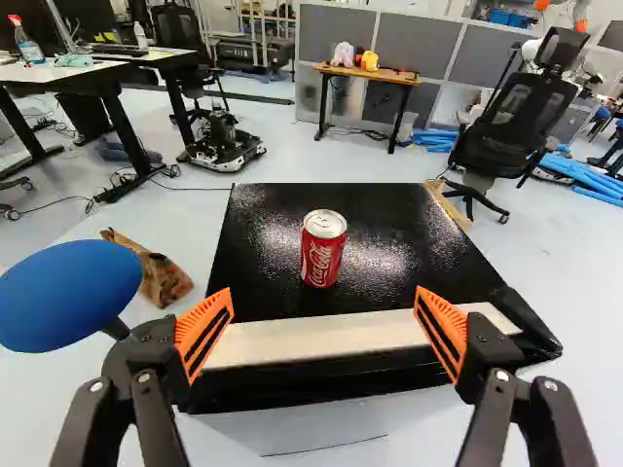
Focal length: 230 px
Input: How far does the spot at pixel x=433, y=121 sit from the fridge @ x=263, y=282? Round it. Say it as you would aloud.
Output: Three hundred twenty-nine centimetres.
Input: Distance from the spot at pixel x=557, y=178 to the can @ x=313, y=261? Round it. Say it as you would aloud.
Output: Three hundred forty-one centimetres.
Input: For this image, determine the depth of the spot at pixel x=165, y=91. Round it. Say it as you would aloud.
Output: Three hundred sixty-one centimetres.
Input: distance from camera to the can @ x=313, y=261? Round it. Say it as you would aloud.
Output: Thirty centimetres.
Input: Does the camera see the spot at pixel x=102, y=123 from a shorter distance than the fridge @ x=263, y=282? True or false?
Output: False.
Input: Which of these is closer to the viewer: the spot at pixel x=267, y=45 or the spot at pixel x=452, y=169?
Output: The spot at pixel x=452, y=169.
Input: The spot at pixel x=537, y=195 and the spot at pixel x=433, y=121: which is further from the camera?
Output: The spot at pixel x=433, y=121.
